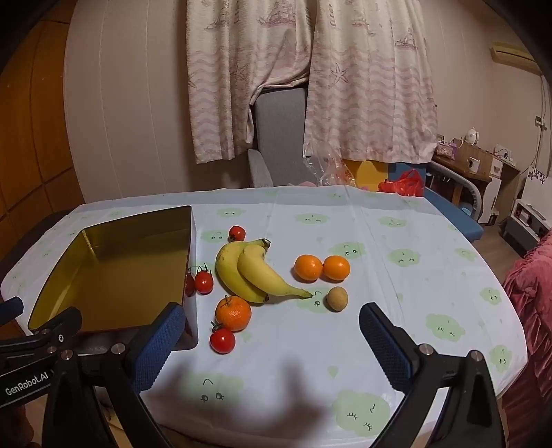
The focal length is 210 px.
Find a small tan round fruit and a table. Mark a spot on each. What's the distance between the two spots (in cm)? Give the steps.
Small tan round fruit: at (336, 299), depth: about 24.8 cm
Table: at (356, 356), depth: about 19.8 cm
Offset in the image plane: about 5.9 cm
Depth offset = 24.8 - 19.8 = 5.0 cm
Total distance = sqrt(offset in the image plane^2 + depth offset^2) = sqrt(5.9^2 + 5.0^2) = 7.7 cm
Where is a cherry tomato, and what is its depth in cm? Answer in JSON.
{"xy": [223, 340], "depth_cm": 19.9}
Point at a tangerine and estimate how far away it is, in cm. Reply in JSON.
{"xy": [233, 313], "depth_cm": 21.8}
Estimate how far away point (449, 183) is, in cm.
108.9
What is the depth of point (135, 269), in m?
0.32
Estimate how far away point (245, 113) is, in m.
0.95
